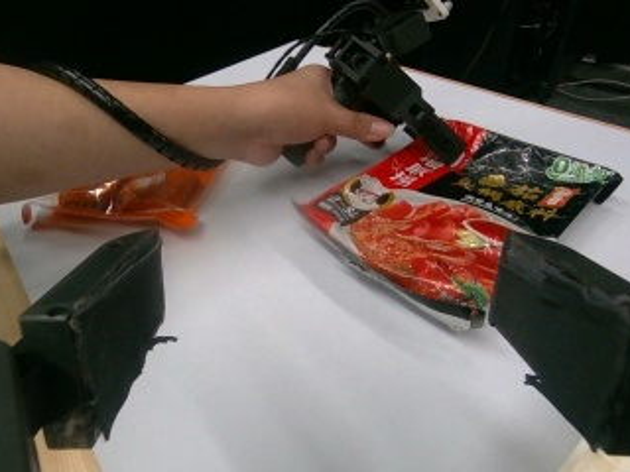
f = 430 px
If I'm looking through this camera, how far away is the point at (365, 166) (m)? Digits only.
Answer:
0.409
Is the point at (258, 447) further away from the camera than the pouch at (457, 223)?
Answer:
nope
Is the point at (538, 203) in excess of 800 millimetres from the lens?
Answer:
nope
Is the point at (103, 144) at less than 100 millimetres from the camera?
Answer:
nope
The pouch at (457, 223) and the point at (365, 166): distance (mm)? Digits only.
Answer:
137
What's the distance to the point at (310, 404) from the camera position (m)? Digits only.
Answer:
0.236
